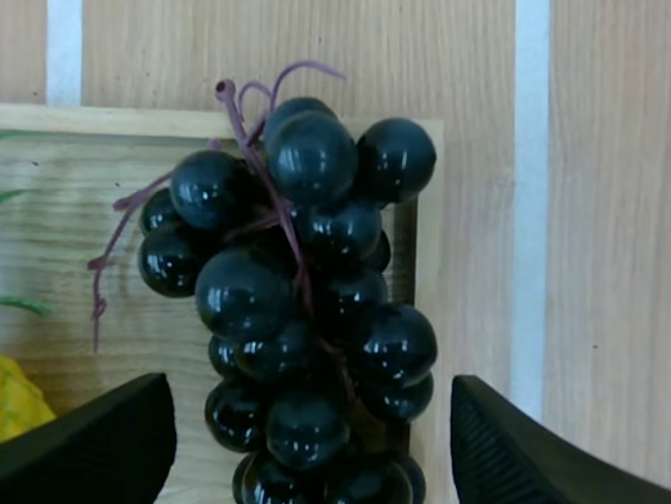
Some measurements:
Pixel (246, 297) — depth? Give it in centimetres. 10.7
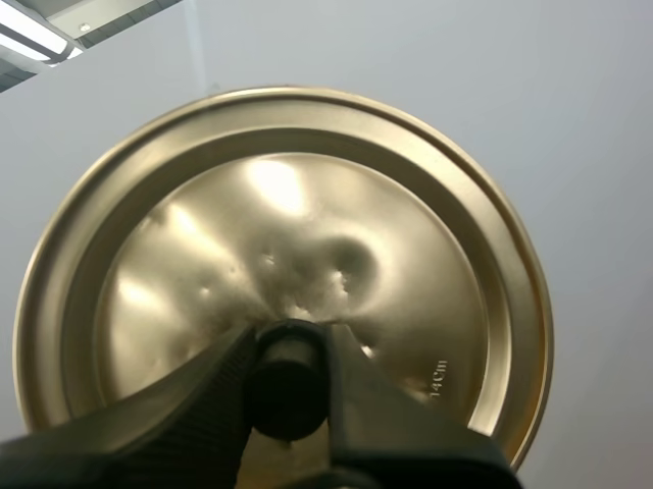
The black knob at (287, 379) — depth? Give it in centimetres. 10.6
